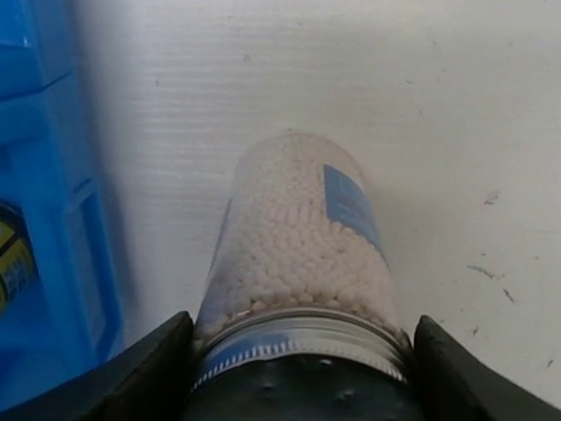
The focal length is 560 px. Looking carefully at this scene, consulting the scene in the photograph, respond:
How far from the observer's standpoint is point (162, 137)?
24.4cm

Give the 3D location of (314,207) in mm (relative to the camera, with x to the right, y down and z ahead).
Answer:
(11, -1, 174)

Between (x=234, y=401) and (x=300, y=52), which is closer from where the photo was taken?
(x=234, y=401)

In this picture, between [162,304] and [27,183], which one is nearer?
[27,183]

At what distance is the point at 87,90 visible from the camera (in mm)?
236

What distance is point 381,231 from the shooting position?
259 millimetres

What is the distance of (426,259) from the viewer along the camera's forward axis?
0.866 ft

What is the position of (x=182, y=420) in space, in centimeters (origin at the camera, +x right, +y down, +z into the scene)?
(-2.0, 4.4, 11.5)

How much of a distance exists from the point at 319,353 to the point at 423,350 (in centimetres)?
2.4

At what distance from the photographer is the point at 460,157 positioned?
244mm

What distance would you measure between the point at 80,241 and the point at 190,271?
0.217 ft

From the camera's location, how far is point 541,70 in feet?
0.747

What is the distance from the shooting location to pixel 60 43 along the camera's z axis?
0.197m

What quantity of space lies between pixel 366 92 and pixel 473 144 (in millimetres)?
53

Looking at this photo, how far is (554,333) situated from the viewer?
0.920 ft

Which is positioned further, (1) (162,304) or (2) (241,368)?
(1) (162,304)

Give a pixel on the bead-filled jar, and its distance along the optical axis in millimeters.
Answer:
(294, 234), 156 millimeters

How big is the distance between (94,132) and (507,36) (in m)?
0.173
